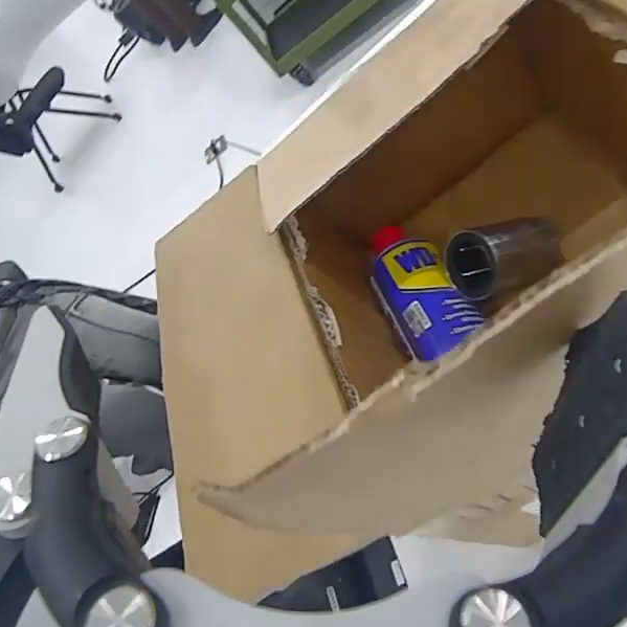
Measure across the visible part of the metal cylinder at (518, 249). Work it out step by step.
Physical size ≈ 9.0 cm
Edges: (449, 276), (558, 235)
Apparent size = √((558 − 449)² + (276 − 235)²) = 116 px
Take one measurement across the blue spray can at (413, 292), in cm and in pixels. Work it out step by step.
Physical size ≈ 5.7 cm
Edges: (385, 312), (446, 270)
Apparent size = √((446 − 385)² + (312 − 270)²) = 74 px
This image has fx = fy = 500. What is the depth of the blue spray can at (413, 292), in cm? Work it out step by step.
Distance from the camera = focal length × physical size / apparent size = 500 × 5.7 / 74 = 38.5 cm
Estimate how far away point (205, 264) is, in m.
0.384
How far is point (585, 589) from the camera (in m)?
0.061
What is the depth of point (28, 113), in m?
2.635
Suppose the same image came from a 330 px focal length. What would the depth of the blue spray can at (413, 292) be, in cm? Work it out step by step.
Distance from the camera = focal length × physical size / apparent size = 330 × 5.7 / 74 = 25.4 cm
